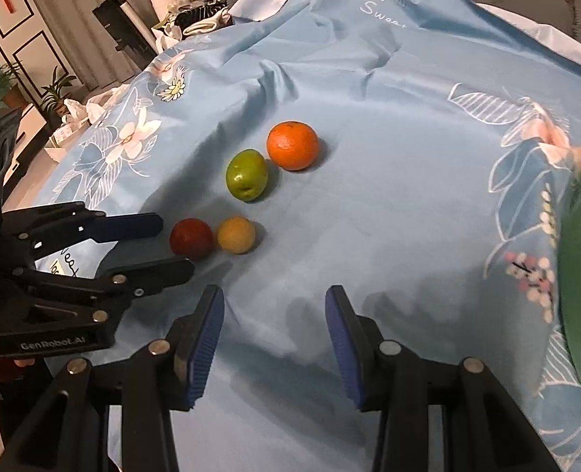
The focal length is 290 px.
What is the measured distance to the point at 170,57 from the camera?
1.455 ft

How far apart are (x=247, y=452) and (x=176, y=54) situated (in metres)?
0.60

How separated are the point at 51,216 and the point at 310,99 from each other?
266 millimetres

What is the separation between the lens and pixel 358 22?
0.38 metres

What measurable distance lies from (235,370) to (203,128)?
0.24 metres

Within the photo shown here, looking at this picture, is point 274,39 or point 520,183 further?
point 274,39

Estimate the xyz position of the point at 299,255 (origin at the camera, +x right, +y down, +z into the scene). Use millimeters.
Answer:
(6, 13, 192)

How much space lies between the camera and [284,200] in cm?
21.9

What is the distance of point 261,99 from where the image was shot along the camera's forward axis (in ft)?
0.88

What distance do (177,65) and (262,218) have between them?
33.7cm

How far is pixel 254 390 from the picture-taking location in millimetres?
144

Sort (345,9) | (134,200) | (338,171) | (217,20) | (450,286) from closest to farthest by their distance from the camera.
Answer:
(450,286)
(338,171)
(134,200)
(345,9)
(217,20)

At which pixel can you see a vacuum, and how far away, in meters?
(121, 22), 0.862 meters

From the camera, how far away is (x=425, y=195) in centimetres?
19.6

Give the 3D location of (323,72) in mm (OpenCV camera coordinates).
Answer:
(37, -171, 266)

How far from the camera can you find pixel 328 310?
115mm

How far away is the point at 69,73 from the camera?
1505 millimetres

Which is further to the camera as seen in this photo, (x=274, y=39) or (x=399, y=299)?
(x=274, y=39)
